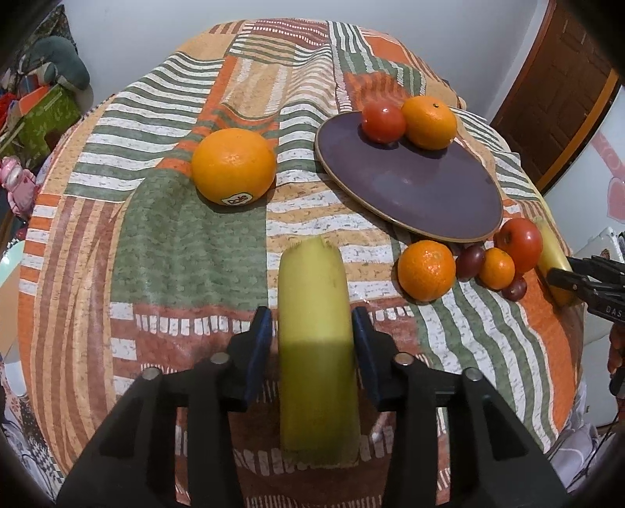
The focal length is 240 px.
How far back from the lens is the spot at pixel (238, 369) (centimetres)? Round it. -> ~7 centimetres
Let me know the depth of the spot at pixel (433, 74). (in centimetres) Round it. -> ~43 centimetres
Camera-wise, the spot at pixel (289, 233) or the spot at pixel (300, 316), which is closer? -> the spot at pixel (300, 316)
